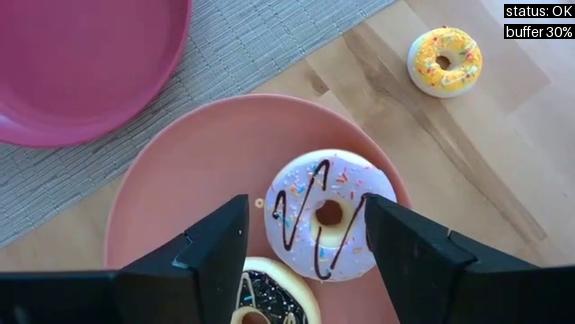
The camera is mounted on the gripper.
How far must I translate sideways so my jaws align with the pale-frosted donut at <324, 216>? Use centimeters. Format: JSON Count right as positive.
{"right_cm": 1.2}
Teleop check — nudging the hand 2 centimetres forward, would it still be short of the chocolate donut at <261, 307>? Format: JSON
{"estimate": true}
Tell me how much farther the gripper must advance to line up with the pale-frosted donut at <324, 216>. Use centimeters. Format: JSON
{"estimate_cm": 6.5}
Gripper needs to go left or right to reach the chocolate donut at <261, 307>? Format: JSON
{"estimate": "left"}
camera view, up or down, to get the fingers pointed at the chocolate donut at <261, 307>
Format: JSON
{"estimate": "down"}
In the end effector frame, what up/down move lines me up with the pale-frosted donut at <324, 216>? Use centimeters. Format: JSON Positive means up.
{"up_cm": -4.1}
